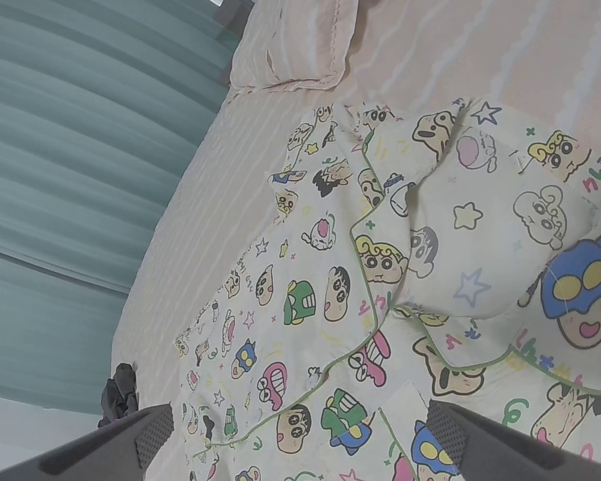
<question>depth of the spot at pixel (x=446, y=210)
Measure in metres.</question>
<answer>0.195 m</answer>
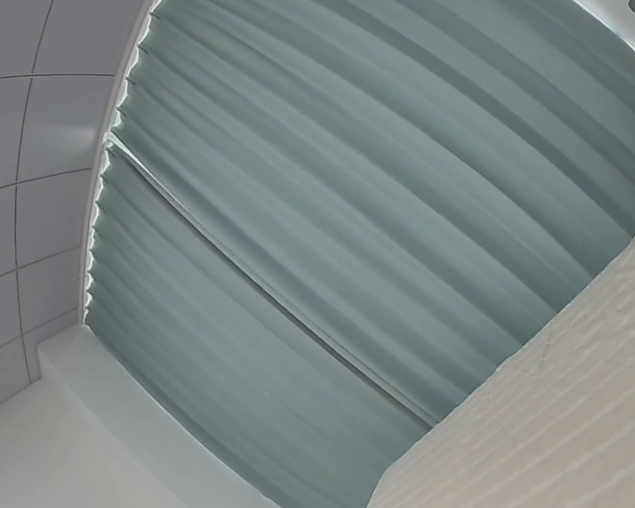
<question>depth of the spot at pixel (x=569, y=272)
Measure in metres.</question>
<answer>1.203 m</answer>
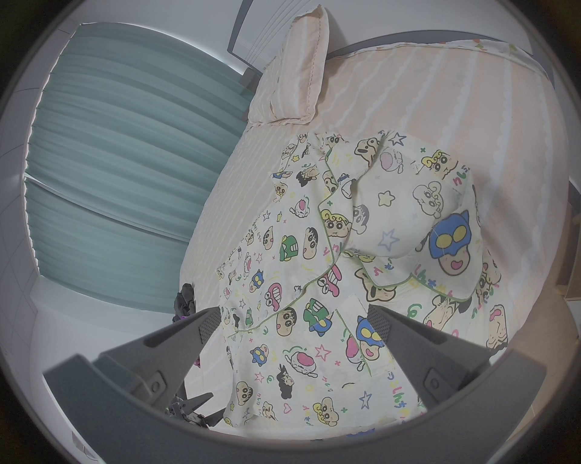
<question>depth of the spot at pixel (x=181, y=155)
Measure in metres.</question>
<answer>1.142 m</answer>
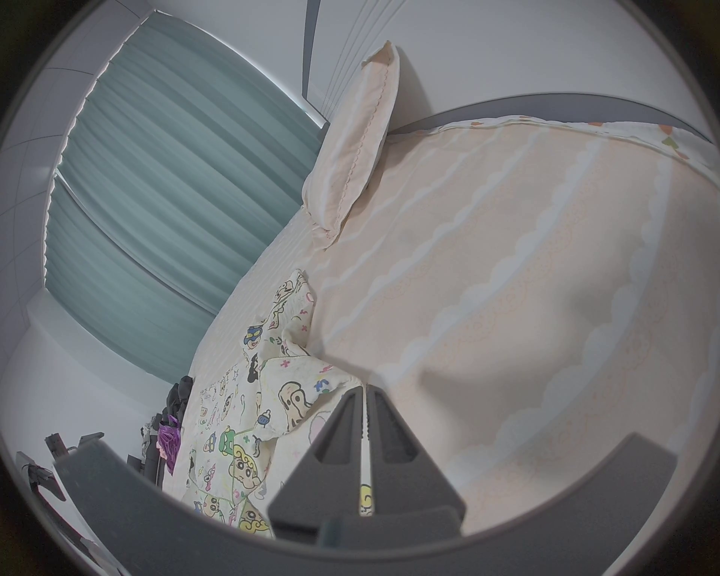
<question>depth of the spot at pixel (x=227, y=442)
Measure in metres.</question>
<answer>0.199 m</answer>
